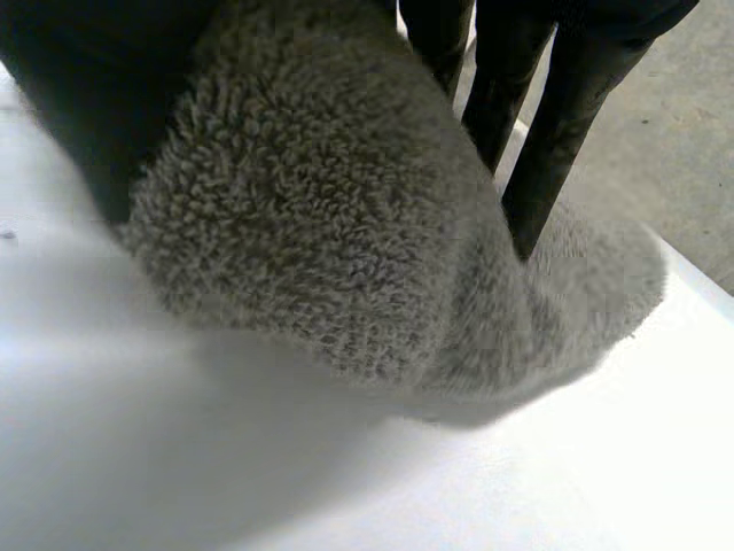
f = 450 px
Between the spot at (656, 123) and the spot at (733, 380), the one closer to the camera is the spot at (733, 380).
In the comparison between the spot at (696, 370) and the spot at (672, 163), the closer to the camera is the spot at (696, 370).
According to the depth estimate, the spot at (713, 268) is 552 mm from the camera.
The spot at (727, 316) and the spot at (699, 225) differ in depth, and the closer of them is the spot at (727, 316).
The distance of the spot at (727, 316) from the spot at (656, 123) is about 312 mm.
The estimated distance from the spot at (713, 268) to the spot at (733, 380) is 353 mm.
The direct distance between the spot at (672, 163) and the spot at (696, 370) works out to 446 mm.
